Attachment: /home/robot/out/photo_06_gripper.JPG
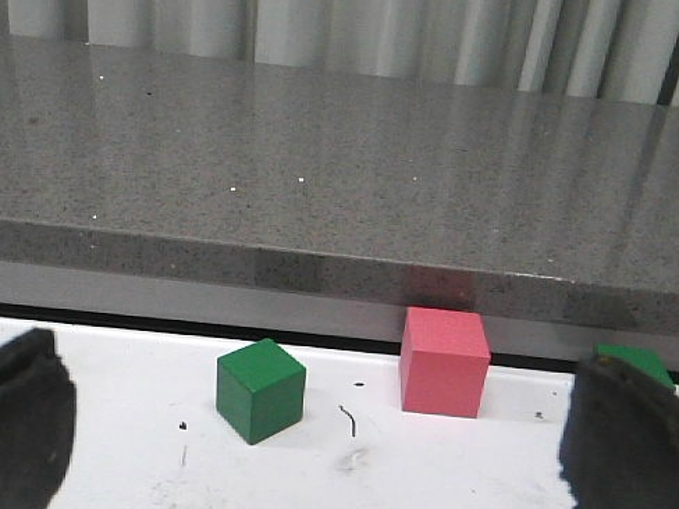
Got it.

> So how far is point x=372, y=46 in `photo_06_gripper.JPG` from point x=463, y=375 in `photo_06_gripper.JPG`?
72.7 centimetres
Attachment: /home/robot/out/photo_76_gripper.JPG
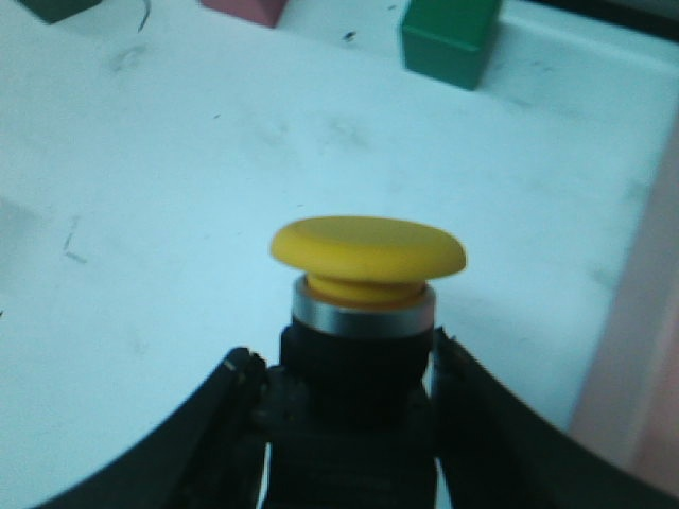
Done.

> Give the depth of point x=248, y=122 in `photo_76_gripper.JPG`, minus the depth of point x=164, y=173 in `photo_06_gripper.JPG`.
-32.2 centimetres
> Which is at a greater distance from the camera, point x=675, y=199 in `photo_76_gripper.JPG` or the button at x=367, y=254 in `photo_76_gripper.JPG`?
point x=675, y=199 in `photo_76_gripper.JPG`
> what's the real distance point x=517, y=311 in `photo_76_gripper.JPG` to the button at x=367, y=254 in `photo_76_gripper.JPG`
23.8 centimetres
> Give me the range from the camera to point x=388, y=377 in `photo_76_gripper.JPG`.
10.0 centimetres
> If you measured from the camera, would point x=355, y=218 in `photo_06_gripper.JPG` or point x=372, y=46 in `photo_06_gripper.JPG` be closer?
point x=355, y=218 in `photo_06_gripper.JPG`
